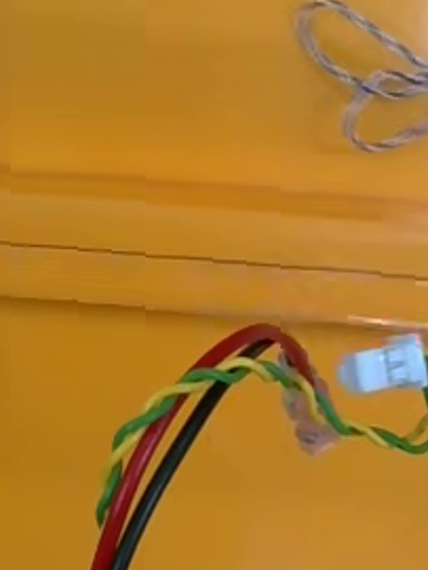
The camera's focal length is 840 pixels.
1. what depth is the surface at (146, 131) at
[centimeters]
30.1 centimeters
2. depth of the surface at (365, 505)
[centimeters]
33.1 centimeters
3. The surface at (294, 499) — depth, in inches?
12.9 inches
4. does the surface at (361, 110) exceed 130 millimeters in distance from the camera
yes
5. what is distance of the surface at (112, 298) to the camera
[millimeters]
244 millimeters
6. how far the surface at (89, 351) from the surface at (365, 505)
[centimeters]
12.4 centimeters
